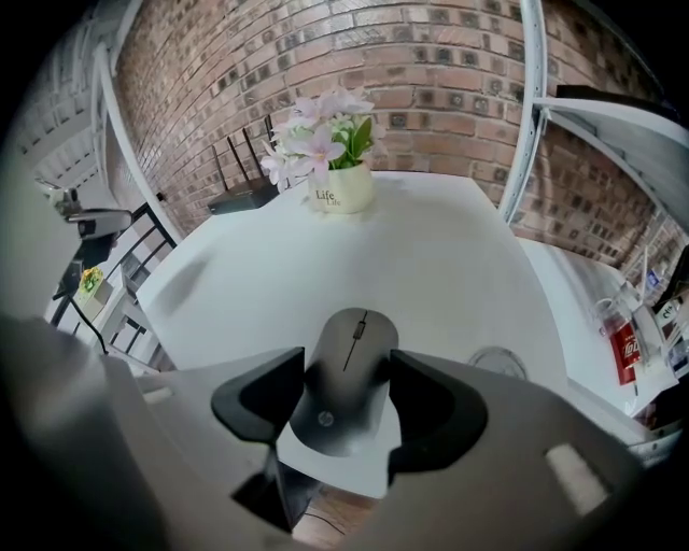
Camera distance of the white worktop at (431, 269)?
17.5 centimetres.
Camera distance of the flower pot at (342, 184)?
24.9 centimetres.
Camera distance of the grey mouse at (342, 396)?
7.7 centimetres.
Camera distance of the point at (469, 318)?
12.9 centimetres.
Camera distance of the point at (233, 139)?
47.4 centimetres.
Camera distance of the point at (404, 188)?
33.7 centimetres.
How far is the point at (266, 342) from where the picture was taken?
14.2 centimetres.
